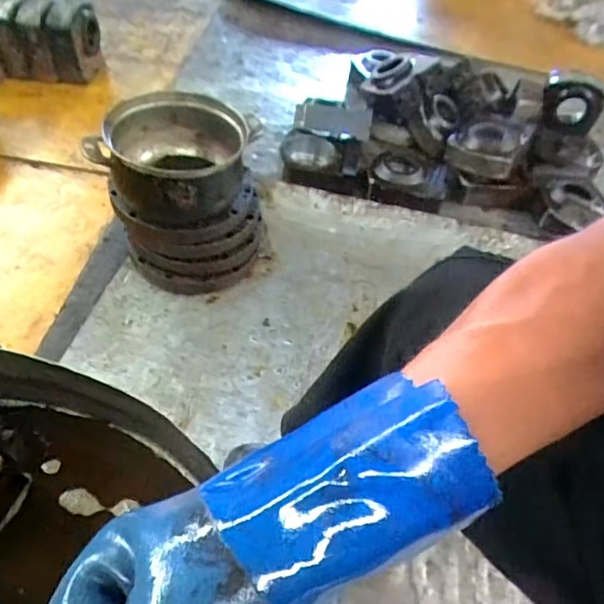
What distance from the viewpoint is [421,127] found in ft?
5.371

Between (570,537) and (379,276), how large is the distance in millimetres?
871

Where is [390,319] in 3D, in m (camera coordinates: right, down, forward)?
(0.069, 0.014, 0.424)

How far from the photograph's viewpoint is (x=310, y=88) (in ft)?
6.772

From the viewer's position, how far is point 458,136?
4.805ft

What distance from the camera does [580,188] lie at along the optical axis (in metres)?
1.524

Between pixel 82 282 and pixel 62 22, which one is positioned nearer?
pixel 82 282

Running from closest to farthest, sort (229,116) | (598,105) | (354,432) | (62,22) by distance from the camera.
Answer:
1. (354,432)
2. (229,116)
3. (62,22)
4. (598,105)

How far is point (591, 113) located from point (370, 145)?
0.662 metres

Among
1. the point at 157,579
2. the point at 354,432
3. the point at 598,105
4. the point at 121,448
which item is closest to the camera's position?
the point at 157,579

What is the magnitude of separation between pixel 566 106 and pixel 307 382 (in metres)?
1.204

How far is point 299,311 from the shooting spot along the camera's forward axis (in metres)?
1.105

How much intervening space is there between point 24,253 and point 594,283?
1150 millimetres

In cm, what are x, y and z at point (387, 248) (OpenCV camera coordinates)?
(19.4, -12.1, 124.2)

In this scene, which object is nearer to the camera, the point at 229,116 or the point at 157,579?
the point at 157,579

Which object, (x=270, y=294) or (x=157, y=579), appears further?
(x=270, y=294)

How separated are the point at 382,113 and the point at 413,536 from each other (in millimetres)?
1469

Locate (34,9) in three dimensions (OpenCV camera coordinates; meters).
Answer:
(-0.716, -0.783, 1.470)

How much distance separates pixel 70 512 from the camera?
0.481 m

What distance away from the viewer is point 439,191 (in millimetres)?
1404

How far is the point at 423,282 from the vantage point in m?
0.410

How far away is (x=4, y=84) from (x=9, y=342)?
1032 mm

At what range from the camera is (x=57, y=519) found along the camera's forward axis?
47.4cm
